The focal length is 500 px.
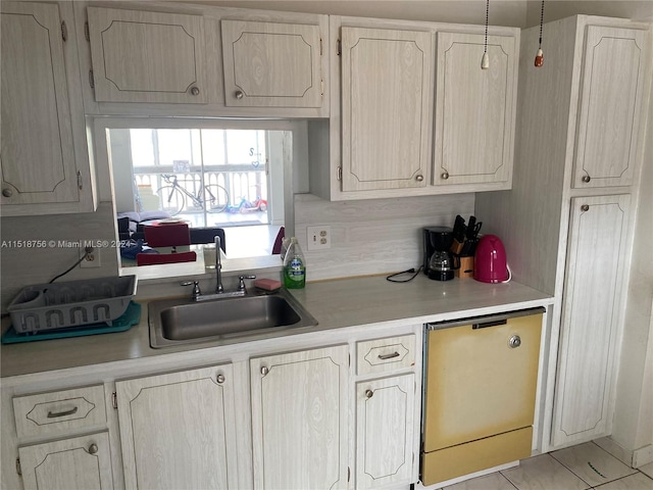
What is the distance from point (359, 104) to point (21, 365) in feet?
5.03

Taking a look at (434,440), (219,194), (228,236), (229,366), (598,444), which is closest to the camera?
(229,366)

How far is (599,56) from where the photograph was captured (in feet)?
6.68

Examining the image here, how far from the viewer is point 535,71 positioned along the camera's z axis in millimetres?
2213

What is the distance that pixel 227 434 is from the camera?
1807mm

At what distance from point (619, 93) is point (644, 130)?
22cm

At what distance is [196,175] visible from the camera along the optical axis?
3.05m

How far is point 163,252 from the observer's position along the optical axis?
9.03 feet

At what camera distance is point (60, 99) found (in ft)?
5.58

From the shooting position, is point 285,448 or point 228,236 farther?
point 228,236

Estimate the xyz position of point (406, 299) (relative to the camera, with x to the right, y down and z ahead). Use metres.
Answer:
(0.35, 0.24, 2.19)

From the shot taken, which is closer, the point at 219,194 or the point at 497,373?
the point at 497,373

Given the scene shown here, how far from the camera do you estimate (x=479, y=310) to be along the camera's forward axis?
2.08 m

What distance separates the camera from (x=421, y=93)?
6.99ft

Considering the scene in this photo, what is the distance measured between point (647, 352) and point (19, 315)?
261 cm

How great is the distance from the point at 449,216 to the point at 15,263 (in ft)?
6.66

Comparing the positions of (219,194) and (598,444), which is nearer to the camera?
(598,444)

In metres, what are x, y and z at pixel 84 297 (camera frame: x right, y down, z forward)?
(-0.98, 0.21, 2.02)

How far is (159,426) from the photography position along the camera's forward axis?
1.71 m

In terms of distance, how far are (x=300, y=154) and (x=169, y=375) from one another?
1.16 metres

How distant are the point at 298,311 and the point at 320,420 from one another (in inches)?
17.2

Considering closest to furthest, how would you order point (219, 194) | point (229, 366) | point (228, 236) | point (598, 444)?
1. point (229, 366)
2. point (598, 444)
3. point (219, 194)
4. point (228, 236)

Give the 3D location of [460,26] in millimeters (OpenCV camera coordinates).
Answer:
(575, -939, 2139)
